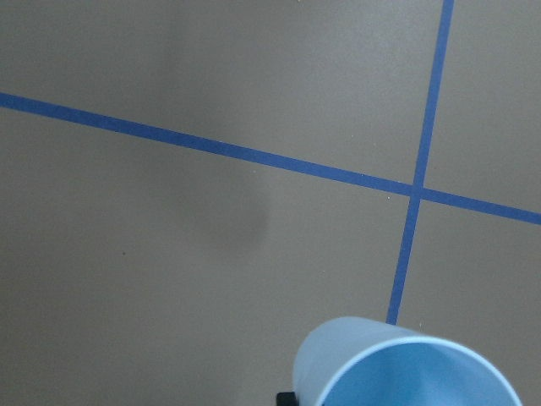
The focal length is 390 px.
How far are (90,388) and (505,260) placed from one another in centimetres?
36.7

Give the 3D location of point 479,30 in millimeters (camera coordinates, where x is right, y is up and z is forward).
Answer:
(185, 154, 345)

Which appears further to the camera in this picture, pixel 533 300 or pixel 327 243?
pixel 533 300

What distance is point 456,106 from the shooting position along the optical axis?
0.34 metres

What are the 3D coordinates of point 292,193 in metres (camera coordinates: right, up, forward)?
(0.018, 0.009, 0.321)

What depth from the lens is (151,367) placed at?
1.003ft

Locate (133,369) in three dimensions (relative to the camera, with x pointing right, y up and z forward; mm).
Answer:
(-106, -127, 303)

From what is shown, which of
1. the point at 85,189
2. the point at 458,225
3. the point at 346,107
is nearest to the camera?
the point at 85,189

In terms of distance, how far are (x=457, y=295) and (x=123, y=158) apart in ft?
1.00

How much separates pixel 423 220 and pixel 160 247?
22.2cm

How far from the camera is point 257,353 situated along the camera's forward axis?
320 millimetres

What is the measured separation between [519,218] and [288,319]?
0.23 meters

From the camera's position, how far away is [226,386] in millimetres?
316

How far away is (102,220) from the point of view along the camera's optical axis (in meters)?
0.30

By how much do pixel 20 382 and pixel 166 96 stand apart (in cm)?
24.1

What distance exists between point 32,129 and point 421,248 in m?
0.32

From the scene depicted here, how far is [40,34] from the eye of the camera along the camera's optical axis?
0.28m

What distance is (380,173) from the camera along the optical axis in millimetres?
333

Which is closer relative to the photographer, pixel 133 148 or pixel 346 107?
pixel 133 148

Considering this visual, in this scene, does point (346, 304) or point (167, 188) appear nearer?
point (167, 188)

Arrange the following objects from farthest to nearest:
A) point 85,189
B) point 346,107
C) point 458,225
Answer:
1. point 458,225
2. point 346,107
3. point 85,189

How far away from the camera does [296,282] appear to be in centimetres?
32.4

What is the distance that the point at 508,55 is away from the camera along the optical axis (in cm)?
35.0
